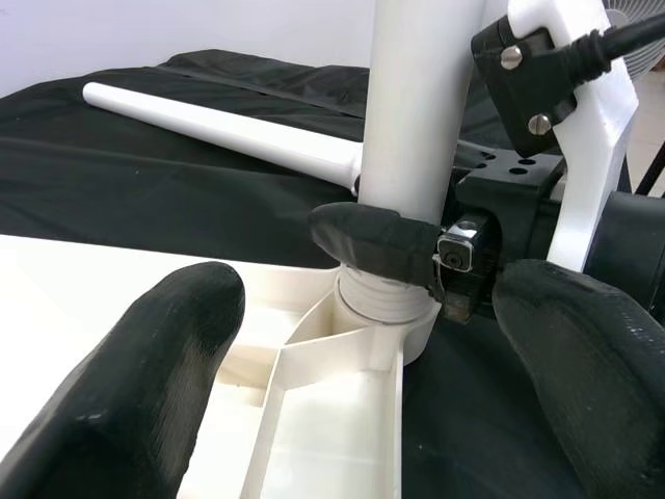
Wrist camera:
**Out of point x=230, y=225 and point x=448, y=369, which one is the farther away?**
Point x=230, y=225.

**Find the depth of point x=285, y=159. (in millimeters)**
Approx. 329 mm.

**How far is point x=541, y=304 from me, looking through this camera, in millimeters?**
Approx. 81 mm.

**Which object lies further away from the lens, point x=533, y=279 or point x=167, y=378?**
Point x=533, y=279.

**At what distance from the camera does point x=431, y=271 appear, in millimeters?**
Approx. 144 mm.

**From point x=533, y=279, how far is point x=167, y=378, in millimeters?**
Approx. 71 mm.

